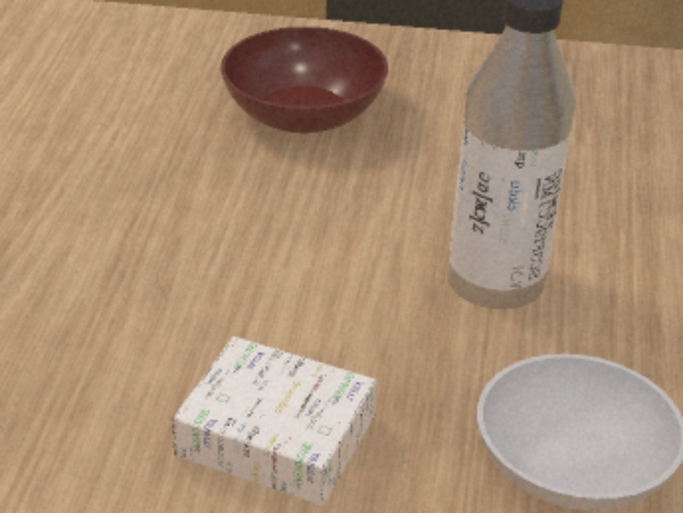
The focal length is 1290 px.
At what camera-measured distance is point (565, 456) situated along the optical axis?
0.688m

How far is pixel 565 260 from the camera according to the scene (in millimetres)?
832

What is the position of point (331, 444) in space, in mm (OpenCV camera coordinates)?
(-5, 96, 655)

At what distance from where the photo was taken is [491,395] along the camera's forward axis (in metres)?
0.692

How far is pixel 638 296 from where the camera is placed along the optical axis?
80.6 cm

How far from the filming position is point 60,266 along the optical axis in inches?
31.96

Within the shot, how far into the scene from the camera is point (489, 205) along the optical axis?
0.749 metres

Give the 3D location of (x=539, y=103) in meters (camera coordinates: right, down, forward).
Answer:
(0.106, -0.082, 0.711)

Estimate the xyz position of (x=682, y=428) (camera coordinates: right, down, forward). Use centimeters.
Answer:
(17.3, 8.8, 67.0)

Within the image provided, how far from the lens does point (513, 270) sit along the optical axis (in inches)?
30.45

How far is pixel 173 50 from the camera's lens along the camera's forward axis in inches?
41.00

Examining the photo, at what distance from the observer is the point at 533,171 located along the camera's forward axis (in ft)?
2.403
